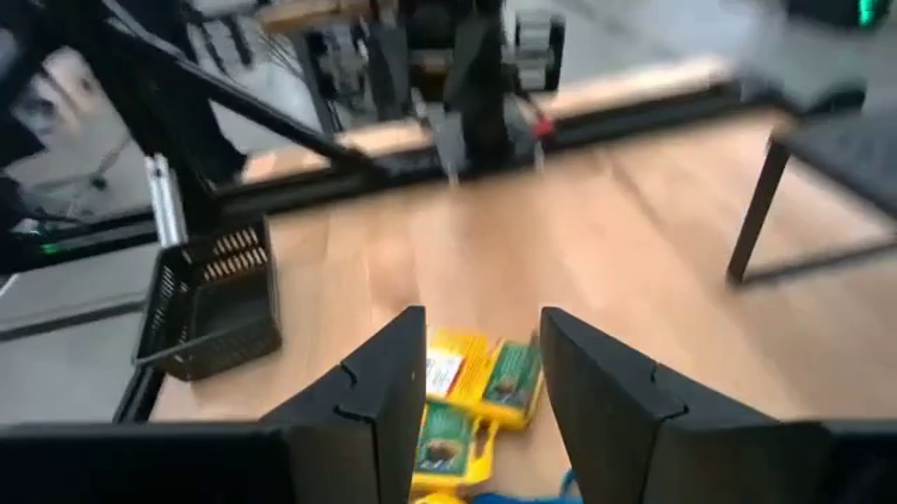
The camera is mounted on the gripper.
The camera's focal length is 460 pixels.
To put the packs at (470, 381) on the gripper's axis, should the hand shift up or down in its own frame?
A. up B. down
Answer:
B. down
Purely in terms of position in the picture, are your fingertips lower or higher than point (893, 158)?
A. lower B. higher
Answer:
A. lower
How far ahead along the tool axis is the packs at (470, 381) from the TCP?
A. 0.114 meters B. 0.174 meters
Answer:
B. 0.174 meters
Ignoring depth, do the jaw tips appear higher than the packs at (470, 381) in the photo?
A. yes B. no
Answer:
A. yes
